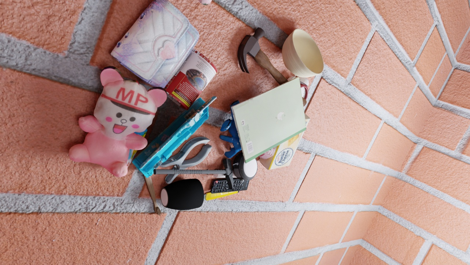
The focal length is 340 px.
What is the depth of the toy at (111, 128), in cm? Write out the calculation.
Opposite edges: (114, 67), (73, 160)
Real size across the line of sight ≈ 21.1 cm
Size in pixels = √((114 − 73)² + (160 − 67)²) = 102 px
Distance = focal length × real size ÷ size in pixels = 340 × 21.1 ÷ 102 = 70.3 cm
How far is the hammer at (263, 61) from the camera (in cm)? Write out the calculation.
Opposite edges: (247, 35), (303, 105)
Real size across the line of sight ≈ 26.7 cm
Size in pixels = √((303 − 247)² + (105 − 35)²) = 90 px
Distance = focal length × real size ÷ size in pixels = 340 × 26.7 ÷ 90 = 100.9 cm
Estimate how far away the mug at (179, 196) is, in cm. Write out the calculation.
Opposite edges: (160, 194), (204, 194)
Real size across the line of sight ≈ 12.2 cm
Size in pixels = 204 − 160 = 44 px
Distance = focal length × real size ÷ size in pixels = 340 × 12.2 ÷ 44 = 94.3 cm
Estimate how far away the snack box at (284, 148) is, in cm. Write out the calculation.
Opposite edges: (260, 162), (309, 117)
Real size across the line of sight ≈ 22.6 cm
Size in pixels = √((309 − 260)² + (162 − 117)²) = 67 px
Distance = focal length × real size ÷ size in pixels = 340 × 22.6 ÷ 67 = 114.7 cm
